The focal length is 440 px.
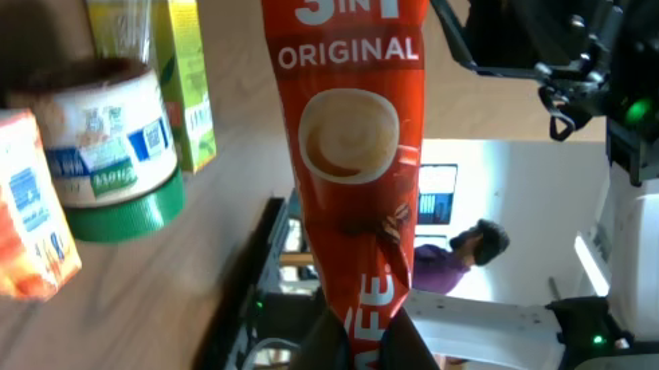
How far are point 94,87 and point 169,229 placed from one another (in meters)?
0.192

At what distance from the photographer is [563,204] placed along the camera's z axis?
341.0 cm

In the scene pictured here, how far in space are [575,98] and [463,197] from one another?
3233 millimetres

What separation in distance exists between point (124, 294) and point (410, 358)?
299mm

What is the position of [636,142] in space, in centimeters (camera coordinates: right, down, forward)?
(24.1, -3.3, 32.4)

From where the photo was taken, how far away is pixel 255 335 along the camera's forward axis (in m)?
0.489

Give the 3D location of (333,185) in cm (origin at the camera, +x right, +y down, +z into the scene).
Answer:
(0.1, 0.0, 7.7)

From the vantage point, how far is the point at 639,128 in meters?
0.319

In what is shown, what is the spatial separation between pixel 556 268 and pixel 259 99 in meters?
3.803

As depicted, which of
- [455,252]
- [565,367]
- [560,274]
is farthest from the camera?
[560,274]

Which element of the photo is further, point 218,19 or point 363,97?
point 218,19

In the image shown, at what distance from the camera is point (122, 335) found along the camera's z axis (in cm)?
31.8

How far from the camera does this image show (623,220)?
0.370 m

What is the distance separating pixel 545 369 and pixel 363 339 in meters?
0.441

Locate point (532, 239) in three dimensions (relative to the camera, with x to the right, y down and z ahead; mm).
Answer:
(1705, 457, 3570)

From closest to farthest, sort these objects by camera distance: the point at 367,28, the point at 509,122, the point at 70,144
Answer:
the point at 367,28, the point at 70,144, the point at 509,122

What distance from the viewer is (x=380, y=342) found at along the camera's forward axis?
0.078 metres

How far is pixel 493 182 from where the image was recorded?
3.366 m

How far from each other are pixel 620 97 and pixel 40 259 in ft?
1.257

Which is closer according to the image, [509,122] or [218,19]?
[218,19]

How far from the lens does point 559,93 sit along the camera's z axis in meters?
0.310

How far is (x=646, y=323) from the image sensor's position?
15.56 inches

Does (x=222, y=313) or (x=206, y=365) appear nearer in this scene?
(x=206, y=365)
